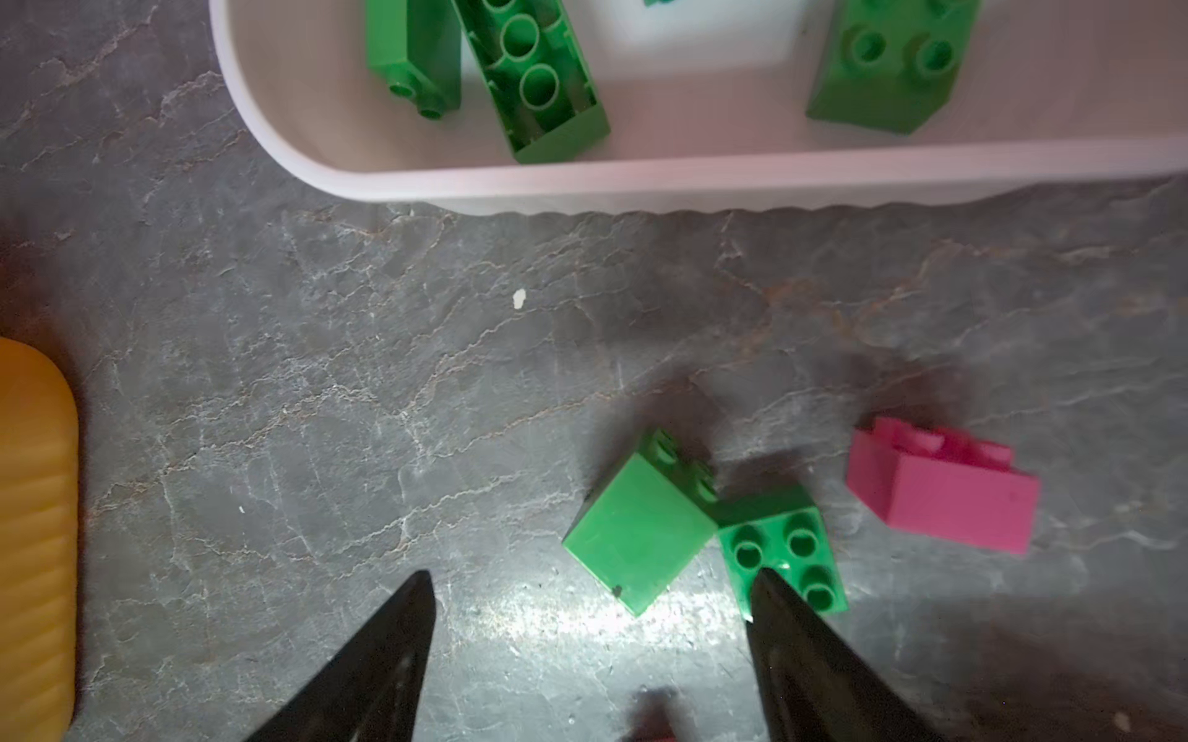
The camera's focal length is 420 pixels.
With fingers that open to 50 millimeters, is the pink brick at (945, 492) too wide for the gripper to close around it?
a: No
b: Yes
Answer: a
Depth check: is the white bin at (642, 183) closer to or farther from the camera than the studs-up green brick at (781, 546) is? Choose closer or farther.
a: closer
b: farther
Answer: a
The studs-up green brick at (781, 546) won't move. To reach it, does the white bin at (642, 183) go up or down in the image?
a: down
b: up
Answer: a
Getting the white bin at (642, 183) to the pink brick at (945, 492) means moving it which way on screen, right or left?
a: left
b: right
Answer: b
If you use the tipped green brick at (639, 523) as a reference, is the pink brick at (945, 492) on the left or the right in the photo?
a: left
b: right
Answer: b
